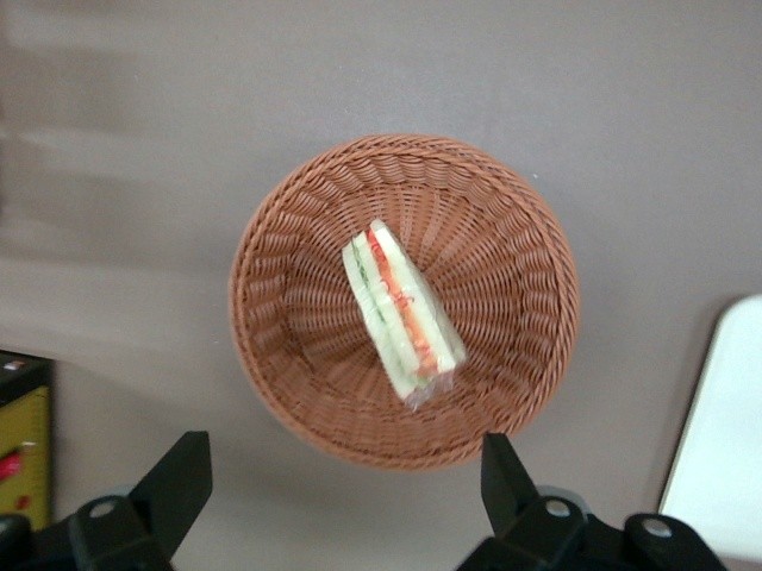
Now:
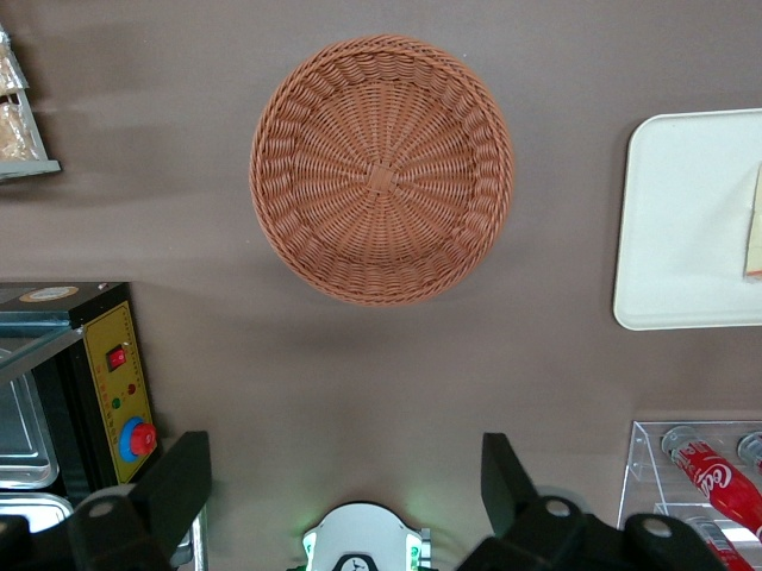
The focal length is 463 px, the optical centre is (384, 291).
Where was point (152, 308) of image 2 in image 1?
[78, 397]
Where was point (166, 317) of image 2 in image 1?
[93, 410]
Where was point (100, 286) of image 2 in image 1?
[13, 365]
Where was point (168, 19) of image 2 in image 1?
[170, 57]
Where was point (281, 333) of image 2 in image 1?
[236, 459]
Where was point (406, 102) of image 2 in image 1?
[452, 220]
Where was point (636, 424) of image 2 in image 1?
out of view
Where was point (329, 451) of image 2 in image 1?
out of view
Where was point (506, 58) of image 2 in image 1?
[586, 190]
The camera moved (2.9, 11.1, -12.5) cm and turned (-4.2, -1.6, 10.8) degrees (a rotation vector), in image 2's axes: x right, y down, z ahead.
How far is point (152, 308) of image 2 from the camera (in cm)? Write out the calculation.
Same point in image 1: (78, 397)
Lens distortion: small
Corrected for the turn = (78, 397) rotated by (4.2, 1.6, -10.8) degrees = (123, 413)
Shift in y = 413 - 308 = 105 px
Pixels from centre = 413 - 291 = 122 px
Depth = (focal length * move down - pixels from centre * move ahead) / shift = (463 * 11.1 - 122 * (-12.5)) / 105 = (5139.3 - (-1525)) / 105 = 6664.3 / 105 = 63.5 cm
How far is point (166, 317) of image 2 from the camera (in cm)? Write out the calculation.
Same point in image 1: (93, 410)
Lens distortion: small
Corrected for the turn = (93, 410) rotated by (4.2, 1.6, -10.8) degrees = (139, 422)
Shift in y = 422 - 317 = 105 px
Pixels from centre = 422 - 291 = 131 px
Depth = (focal length * move down - pixels from centre * move ahead) / shift = (463 * 11.1 - 131 * (-12.5)) / 105 = (5139.3 - (-1637.5)) / 105 = 6776.8 / 105 = 64.5 cm
